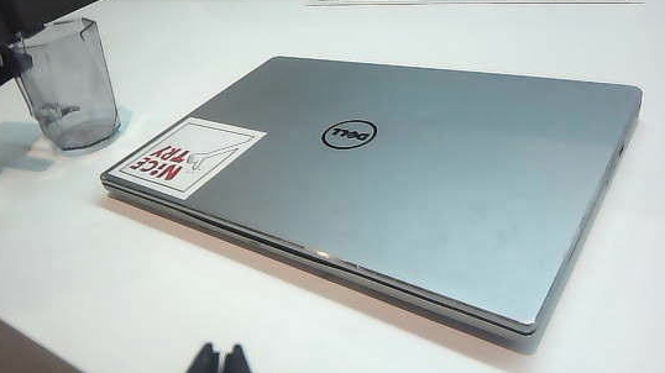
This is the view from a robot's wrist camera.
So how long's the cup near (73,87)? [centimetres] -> Around 11.5cm, longest side.
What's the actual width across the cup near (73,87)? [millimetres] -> Looks like 77mm.
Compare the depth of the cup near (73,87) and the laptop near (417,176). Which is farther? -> The cup is the more distant one.
